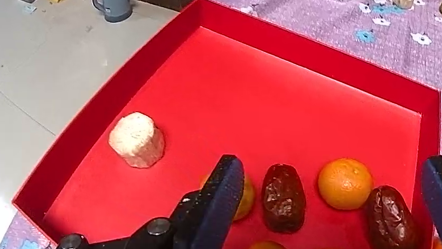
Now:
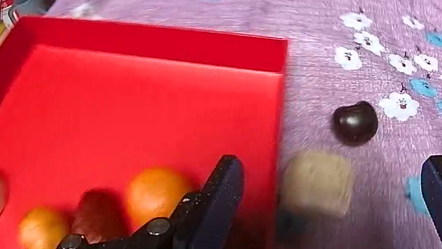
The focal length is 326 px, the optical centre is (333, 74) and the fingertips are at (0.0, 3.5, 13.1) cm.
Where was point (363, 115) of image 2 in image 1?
out of view
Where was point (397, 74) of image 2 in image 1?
out of view
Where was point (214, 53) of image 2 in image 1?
[380, 86]
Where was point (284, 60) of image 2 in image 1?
[439, 107]
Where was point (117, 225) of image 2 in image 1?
[307, 199]
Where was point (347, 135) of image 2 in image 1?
out of view
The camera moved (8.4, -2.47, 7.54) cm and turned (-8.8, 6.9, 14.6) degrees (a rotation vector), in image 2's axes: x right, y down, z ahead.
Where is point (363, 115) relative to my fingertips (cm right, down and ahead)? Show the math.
In image 1: out of view, so can't triangulate
Depth by eye ≈ 19.2 cm
Right of the camera = (x - centre x) · depth / focal length = (363 - 333) · 19.2 / 326 = 1.8 cm
Down from the camera = (y - centre y) · depth / focal length = (115 - 74) · 19.2 / 326 = 2.4 cm
From the fingertips = (right, down, depth) - fingertips = (1.8, 2.4, 19.2) - (0.0, 3.5, 13.1) = (1.8, -1.1, 6.1) cm
Between the fingers? no
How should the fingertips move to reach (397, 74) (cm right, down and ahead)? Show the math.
In image 1: out of view, so can't triangulate
Depth by eye ≈ 24.2 cm
Right of the camera = (x - centre x) · depth / focal length = (397 - 333) · 24.2 / 326 = 4.8 cm
Down from the camera = (y - centre y) · depth / focal length = (74 - 74) · 24.2 / 326 = 0.0 cm
From the fingertips = (right, down, depth) - fingertips = (4.8, 0.0, 24.2) - (0.0, 3.5, 13.1) = (4.8, -3.5, 11.1) cm
Between the fingers? no
